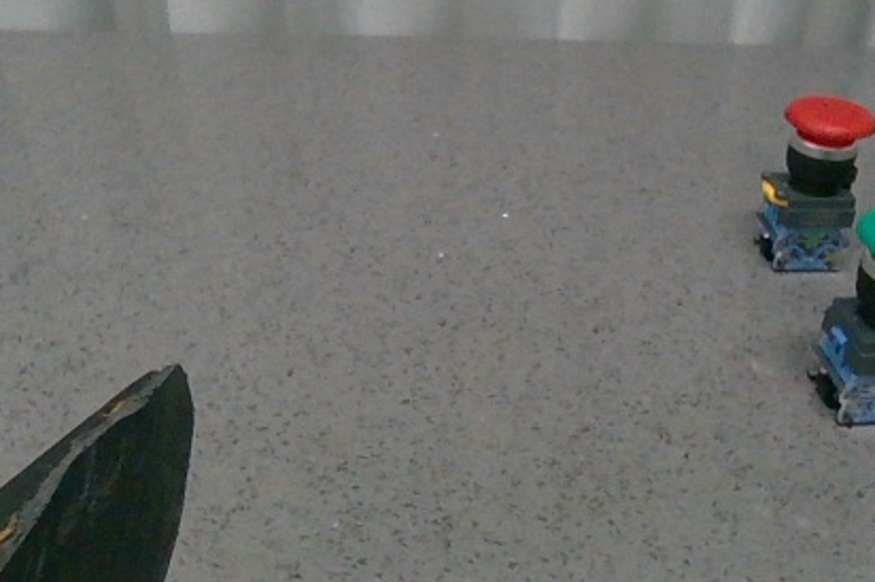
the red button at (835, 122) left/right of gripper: right
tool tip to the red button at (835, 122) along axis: 0.258 m
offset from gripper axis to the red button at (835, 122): right 0.158 m, down 0.085 m
